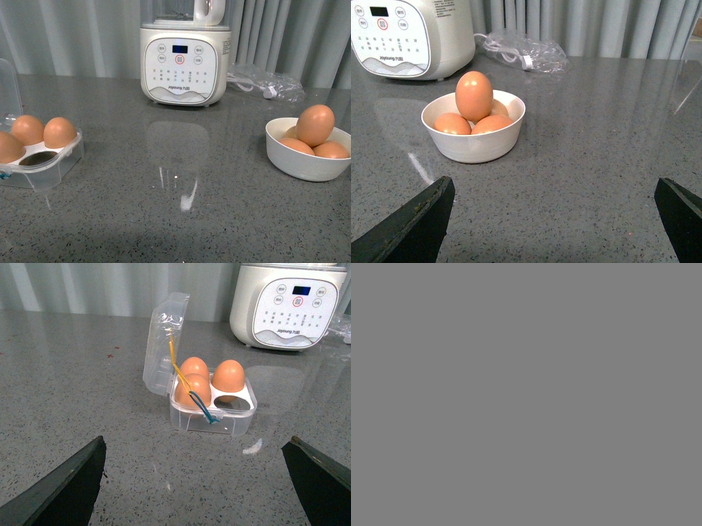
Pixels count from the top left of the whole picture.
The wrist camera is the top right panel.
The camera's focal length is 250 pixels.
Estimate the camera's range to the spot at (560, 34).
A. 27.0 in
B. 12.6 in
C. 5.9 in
A. 27.0 in
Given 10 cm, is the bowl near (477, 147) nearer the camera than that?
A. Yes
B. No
B. No
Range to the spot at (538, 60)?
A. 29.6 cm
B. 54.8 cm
B. 54.8 cm
